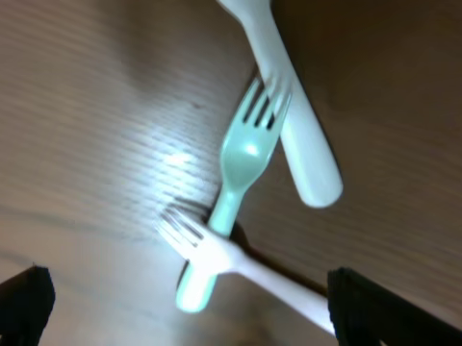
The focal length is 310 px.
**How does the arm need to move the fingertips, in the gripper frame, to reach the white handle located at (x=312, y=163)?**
67 millimeters right, 5 millimeters up, 78 millimeters forward

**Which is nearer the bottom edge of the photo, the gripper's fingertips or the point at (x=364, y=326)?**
The point at (x=364, y=326)

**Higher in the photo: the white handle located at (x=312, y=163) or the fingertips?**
The white handle located at (x=312, y=163)

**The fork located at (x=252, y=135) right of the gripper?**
Yep

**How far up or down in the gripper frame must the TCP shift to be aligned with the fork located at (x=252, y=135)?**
20 millimeters up

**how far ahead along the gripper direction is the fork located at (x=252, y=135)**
About 78 millimeters

